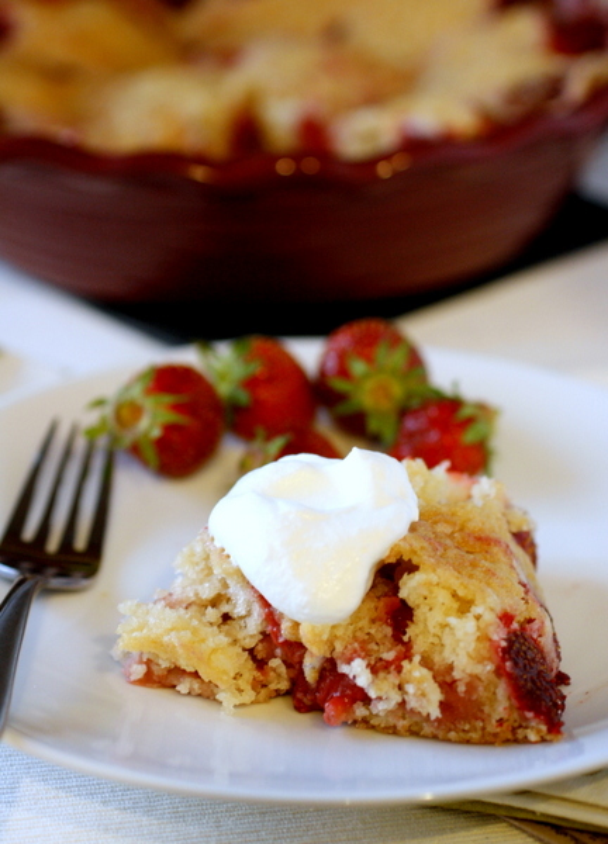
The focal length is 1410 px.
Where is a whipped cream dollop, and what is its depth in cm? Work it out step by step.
Position in the image: (315, 529)
Opposite edges: (232, 560), (413, 491)
Apparent size = sqrt((413 - 232)**2 + (560 - 491)**2) = 194 px
Physical size ~ 4.0 cm
Depth = focal length * physical size / apparent size = 1410 * 4.0 / 194 = 29.1 cm
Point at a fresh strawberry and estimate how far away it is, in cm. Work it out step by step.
Position in the image: (163, 418)
Opposite edges: (90, 405), (223, 425)
Apparent size = sqrt((223 - 90)**2 + (425 - 405)**2) = 134 px
Physical size ~ 3.8 cm
Depth = focal length * physical size / apparent size = 1410 * 3.8 / 134 = 40.0 cm
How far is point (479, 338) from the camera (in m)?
0.529
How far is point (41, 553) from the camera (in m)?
0.348
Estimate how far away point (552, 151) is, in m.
0.499
